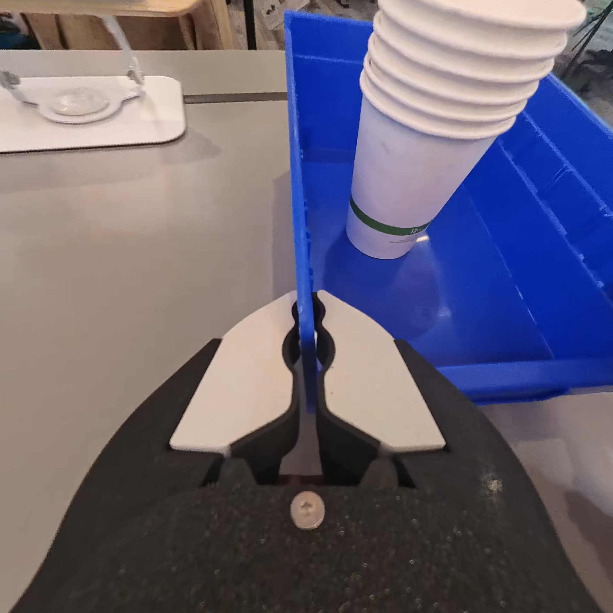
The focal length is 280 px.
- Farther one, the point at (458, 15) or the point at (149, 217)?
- the point at (149, 217)
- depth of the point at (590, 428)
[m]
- 0.186 m
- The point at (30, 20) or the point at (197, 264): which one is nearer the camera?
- the point at (197, 264)
